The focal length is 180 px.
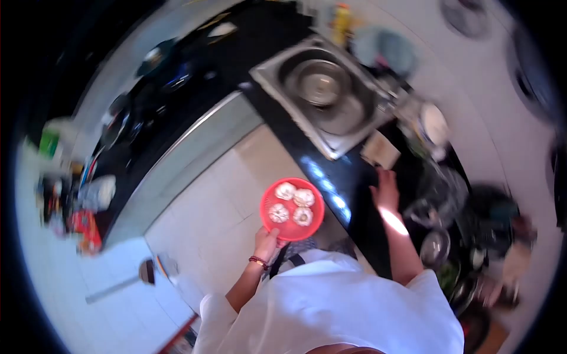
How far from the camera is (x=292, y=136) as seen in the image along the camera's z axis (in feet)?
2.168

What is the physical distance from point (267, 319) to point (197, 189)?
4.907 feet

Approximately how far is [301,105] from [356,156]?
333 millimetres

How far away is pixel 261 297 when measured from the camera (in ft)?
0.936

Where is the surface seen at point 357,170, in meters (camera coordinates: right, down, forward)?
(0.239, -0.056, 0.643)

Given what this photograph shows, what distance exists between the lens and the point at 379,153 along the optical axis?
2.031ft

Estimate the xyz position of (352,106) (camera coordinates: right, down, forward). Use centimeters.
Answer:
(28.2, -37.3, 76.4)

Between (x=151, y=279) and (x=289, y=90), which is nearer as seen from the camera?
(x=289, y=90)

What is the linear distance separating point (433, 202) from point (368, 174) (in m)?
0.315

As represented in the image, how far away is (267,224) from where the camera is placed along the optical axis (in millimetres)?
505

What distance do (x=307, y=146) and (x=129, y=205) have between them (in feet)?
3.689

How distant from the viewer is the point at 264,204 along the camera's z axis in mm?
510

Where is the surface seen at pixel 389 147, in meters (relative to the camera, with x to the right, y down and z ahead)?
(0.364, -0.146, 0.605)

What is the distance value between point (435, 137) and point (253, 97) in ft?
2.352

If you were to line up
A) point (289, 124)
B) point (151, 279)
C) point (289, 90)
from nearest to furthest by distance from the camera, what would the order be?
point (289, 124), point (289, 90), point (151, 279)

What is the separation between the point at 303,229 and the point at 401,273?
12.17 inches

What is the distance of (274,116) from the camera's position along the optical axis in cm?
66.5

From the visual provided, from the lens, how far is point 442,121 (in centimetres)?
45.9

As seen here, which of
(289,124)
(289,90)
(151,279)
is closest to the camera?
(289,124)

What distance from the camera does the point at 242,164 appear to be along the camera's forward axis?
1.438 m

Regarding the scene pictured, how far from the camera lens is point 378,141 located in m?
0.616
